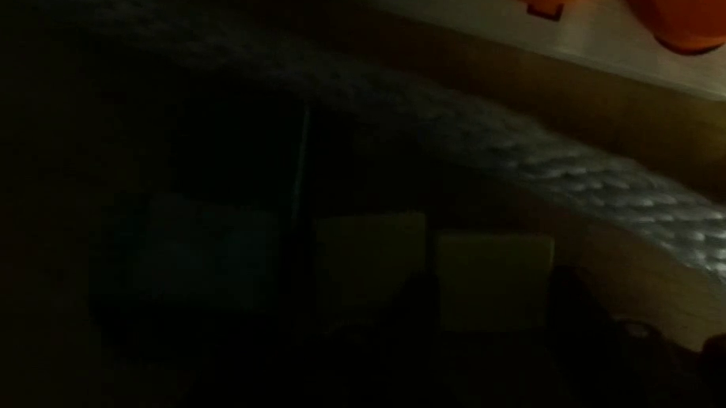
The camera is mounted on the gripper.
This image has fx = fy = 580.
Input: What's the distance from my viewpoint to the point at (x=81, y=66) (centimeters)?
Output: Depth: 16.3 centimeters.
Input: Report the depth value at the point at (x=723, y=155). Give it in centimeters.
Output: 17.2 centimeters.
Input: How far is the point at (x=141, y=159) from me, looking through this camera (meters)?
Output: That's 0.167 meters.
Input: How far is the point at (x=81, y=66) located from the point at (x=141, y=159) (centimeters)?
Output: About 2.9 centimeters.
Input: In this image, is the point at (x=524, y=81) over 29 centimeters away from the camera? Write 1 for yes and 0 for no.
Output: 0
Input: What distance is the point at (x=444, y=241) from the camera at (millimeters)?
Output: About 153 millimeters from the camera.
